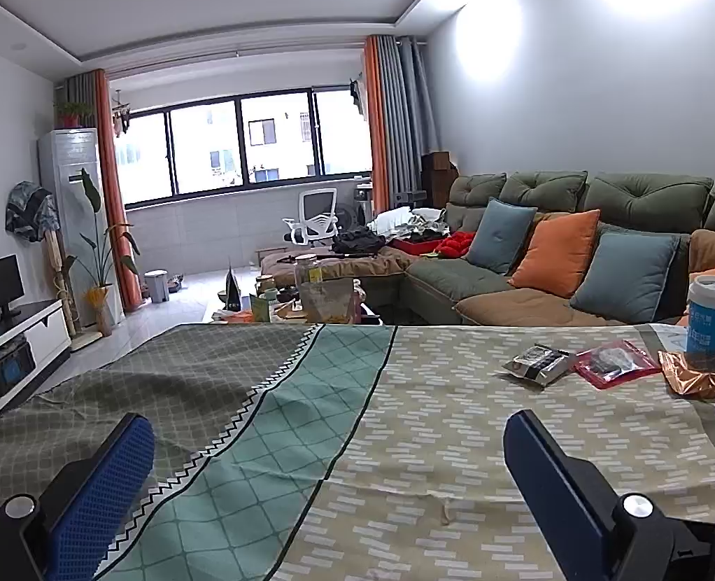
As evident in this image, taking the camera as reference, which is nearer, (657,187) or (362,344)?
(362,344)

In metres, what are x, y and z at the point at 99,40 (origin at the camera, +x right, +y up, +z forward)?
(-2.043, 2.045, 2.589)

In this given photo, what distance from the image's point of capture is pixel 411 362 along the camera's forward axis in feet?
1.330

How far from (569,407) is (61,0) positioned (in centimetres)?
315.9

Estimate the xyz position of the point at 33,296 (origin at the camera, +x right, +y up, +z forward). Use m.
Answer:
(-2.407, -0.040, 2.556)

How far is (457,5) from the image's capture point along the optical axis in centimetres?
291.1

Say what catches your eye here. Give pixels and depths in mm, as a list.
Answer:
- wrappers (613,363): 346 mm

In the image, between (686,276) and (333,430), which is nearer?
(333,430)

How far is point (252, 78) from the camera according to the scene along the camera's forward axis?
4561mm

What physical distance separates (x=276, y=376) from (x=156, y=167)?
507.4cm

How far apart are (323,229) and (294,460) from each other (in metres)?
4.056

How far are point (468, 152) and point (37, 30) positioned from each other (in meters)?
3.518

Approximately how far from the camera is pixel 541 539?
7.02 inches

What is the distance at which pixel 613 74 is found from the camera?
66.45 inches

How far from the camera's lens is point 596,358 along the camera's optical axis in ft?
1.178

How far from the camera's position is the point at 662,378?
309mm

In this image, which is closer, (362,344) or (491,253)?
(362,344)

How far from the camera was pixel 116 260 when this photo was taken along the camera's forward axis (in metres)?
3.352
